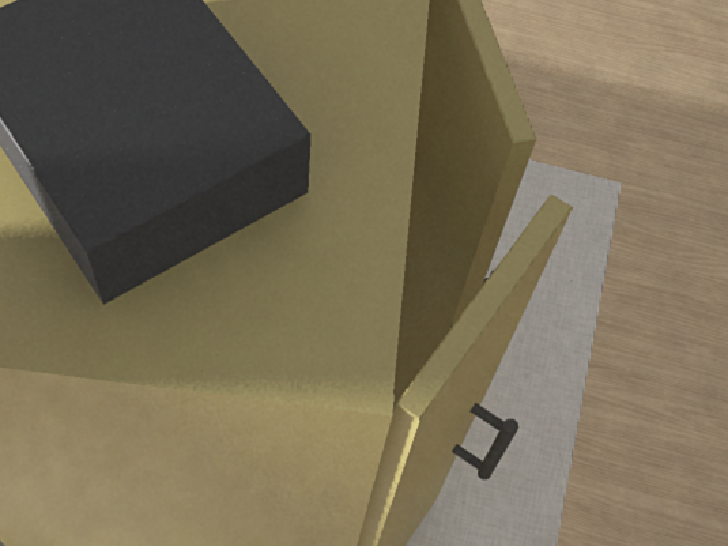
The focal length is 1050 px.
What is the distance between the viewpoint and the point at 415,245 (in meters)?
0.85

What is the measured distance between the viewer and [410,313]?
91.4 cm

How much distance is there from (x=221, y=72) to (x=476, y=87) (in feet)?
0.56

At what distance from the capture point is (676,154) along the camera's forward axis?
6.684 ft

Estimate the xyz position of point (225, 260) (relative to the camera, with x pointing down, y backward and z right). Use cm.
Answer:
(-0.6, -53.4, -7.1)

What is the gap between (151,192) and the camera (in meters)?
0.49

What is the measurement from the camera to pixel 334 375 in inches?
20.02

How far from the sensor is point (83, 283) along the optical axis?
522mm

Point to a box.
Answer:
(131, 119)

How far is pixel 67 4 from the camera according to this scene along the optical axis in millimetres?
538

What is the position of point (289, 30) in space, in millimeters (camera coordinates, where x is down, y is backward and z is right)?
(-140, -609, -43)

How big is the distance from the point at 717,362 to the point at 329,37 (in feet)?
4.61

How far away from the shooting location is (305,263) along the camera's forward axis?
21.13 inches
